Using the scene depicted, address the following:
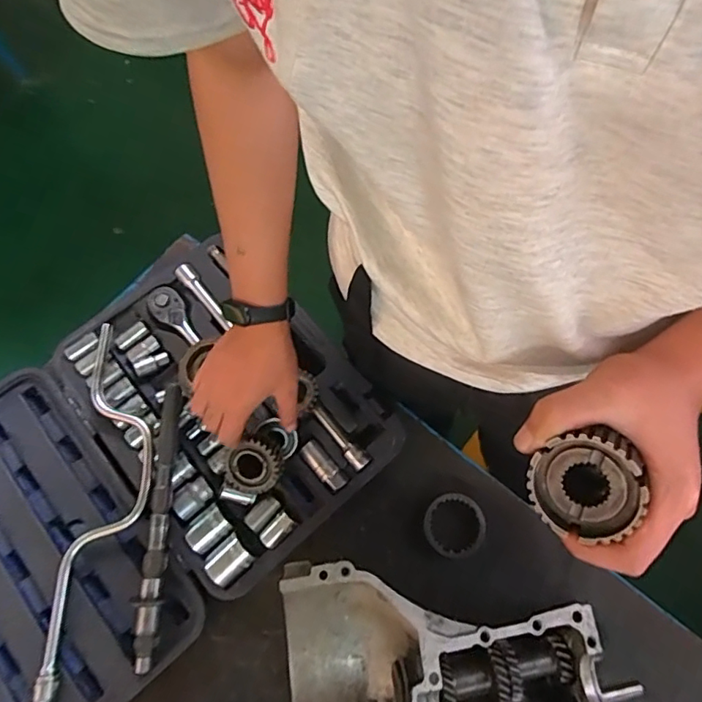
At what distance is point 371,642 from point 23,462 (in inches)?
17.78

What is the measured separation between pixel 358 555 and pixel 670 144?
55.5 centimetres

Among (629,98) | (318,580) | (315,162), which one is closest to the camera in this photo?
(629,98)

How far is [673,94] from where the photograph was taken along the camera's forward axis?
0.517 feet

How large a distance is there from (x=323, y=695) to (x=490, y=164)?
1.960 ft

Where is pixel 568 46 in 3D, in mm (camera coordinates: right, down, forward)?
(71, -100, 157)

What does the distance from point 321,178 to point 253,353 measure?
0.729 ft

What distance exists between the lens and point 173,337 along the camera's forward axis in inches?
26.53

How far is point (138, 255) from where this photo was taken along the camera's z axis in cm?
196.1

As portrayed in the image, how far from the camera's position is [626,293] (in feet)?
0.83

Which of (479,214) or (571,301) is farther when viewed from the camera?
(571,301)

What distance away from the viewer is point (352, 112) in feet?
0.74

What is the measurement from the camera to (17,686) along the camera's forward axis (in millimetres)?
599

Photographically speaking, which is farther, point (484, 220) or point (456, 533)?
point (456, 533)

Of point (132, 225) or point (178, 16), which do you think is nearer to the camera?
point (178, 16)

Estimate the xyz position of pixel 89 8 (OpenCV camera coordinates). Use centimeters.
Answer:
(-13.7, -18.1, 27.1)

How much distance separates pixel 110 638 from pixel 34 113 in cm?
167.0

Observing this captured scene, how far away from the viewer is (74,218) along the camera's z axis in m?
1.79

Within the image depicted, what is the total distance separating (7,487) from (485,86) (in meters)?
0.70

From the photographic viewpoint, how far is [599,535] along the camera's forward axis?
264 millimetres

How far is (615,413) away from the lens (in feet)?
0.85

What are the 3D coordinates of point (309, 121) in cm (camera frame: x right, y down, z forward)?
(-2.6, -14.9, 32.8)

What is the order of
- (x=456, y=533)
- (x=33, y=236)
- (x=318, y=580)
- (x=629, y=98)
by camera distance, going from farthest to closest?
(x=33, y=236) > (x=456, y=533) > (x=318, y=580) > (x=629, y=98)
